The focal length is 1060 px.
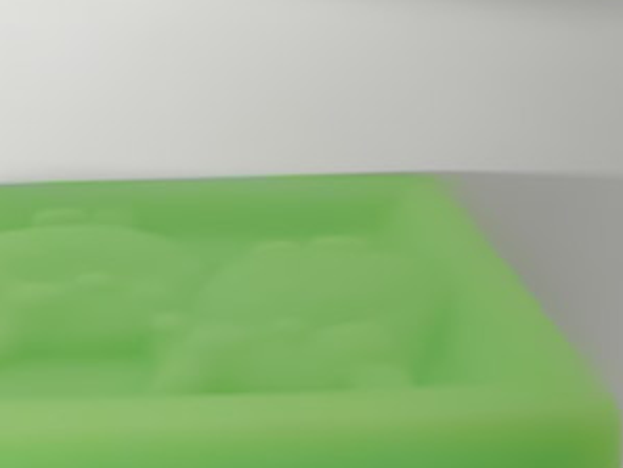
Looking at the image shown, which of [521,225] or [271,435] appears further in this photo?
[521,225]

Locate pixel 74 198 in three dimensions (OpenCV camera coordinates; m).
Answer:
(-0.024, -0.004, 0.106)

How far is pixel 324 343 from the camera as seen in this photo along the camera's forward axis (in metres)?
0.08

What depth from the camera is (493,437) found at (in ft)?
0.23

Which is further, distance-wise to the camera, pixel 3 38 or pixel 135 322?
pixel 3 38

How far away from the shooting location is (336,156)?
0.11 meters

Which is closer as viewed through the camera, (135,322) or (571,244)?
(135,322)

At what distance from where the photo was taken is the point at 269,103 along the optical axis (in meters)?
0.11

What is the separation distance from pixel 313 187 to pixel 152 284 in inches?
1.05

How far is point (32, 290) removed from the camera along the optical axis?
0.08 meters

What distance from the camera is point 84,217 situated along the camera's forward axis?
100 millimetres

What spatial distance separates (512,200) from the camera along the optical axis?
11.5 centimetres

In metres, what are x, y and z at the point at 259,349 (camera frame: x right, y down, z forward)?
(-0.004, 0.009, 0.079)

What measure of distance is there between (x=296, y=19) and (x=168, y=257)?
3.0 cm

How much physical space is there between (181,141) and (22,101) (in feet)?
0.06

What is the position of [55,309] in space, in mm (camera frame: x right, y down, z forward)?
(-20, 6, 83)

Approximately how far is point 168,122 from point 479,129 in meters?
0.03

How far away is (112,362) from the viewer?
3.12 inches

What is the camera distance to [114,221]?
9.8 centimetres

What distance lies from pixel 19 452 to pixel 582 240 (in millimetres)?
71
